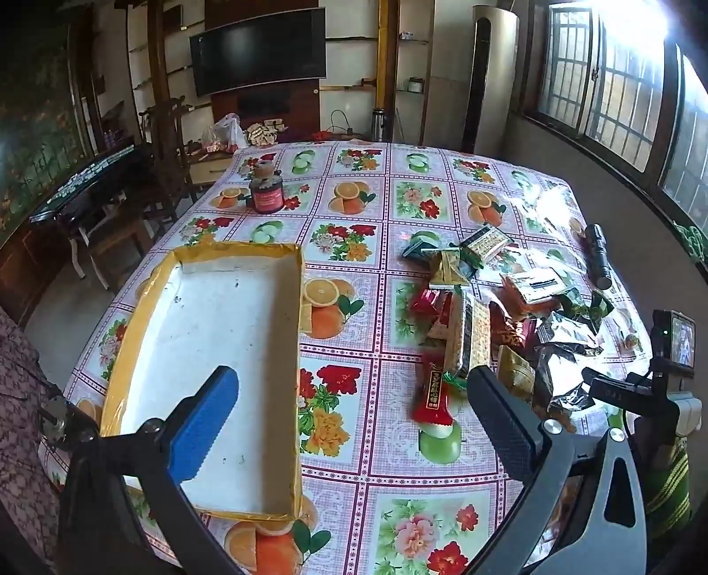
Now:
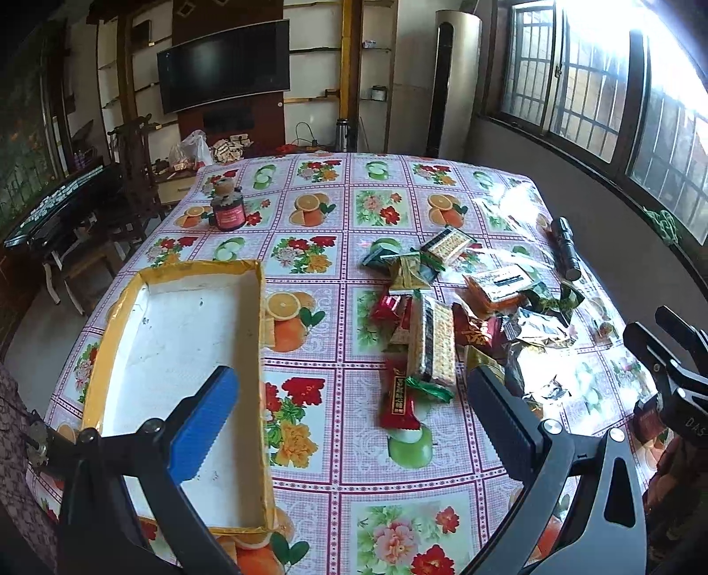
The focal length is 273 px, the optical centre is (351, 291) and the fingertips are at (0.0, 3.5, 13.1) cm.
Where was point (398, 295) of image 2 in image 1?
[438, 290]
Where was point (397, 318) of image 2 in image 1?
[436, 313]
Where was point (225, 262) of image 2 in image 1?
[262, 244]
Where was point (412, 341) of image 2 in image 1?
[450, 337]
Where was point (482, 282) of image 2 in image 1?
[518, 283]
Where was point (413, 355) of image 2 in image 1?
[451, 351]
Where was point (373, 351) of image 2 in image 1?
[410, 344]
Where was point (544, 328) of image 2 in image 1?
[575, 334]
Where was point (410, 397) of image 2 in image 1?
[445, 392]
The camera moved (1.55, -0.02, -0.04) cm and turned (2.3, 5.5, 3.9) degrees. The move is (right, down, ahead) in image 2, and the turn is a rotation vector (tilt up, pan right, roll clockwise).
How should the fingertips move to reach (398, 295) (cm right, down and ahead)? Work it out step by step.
In image 1: (438, 290)
Lens distortion: too large to triangulate
Depth by eye ≈ 30.1 cm
Right of the camera = (x - centre x) · depth / focal length = (398 - 351) · 30.1 / 273 = 5.2 cm
Down from the camera = (y - centre y) · depth / focal length = (295 - 291) · 30.1 / 273 = 0.4 cm
From the fingertips = (right, down, depth) - fingertips = (5.2, 0.4, 30.1) - (0.0, 3.5, 13.1) = (5.2, -3.1, 17.0) cm
Is that point where the fingertips would close? no
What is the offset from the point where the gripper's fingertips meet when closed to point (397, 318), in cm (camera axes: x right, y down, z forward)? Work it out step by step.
In image 1: (436, 313)
Lens distortion: too large to triangulate
Depth by eye ≈ 28.9 cm
Right of the camera = (x - centre x) · depth / focal length = (397 - 351) · 28.9 / 273 = 4.9 cm
Down from the camera = (y - centre y) · depth / focal length = (318 - 291) · 28.9 / 273 = 2.9 cm
From the fingertips = (right, down, depth) - fingertips = (4.9, 2.9, 28.9) - (0.0, 3.5, 13.1) = (4.9, -0.6, 15.8) cm
Is that point where the fingertips would close? no
